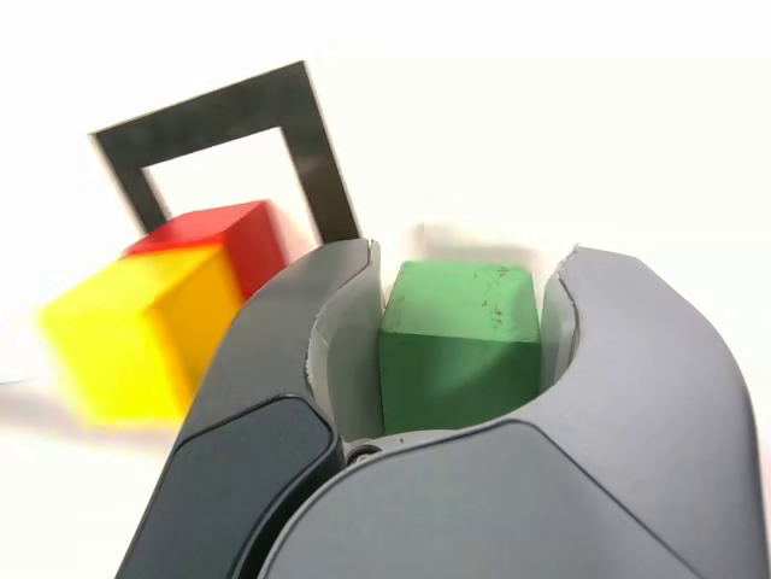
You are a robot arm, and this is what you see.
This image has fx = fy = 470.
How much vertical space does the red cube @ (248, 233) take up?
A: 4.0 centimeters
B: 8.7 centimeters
A: 4.0 centimeters

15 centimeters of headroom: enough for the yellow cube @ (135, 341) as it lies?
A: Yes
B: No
A: Yes

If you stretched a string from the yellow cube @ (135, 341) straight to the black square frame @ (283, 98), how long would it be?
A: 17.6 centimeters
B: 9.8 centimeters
B: 9.8 centimeters

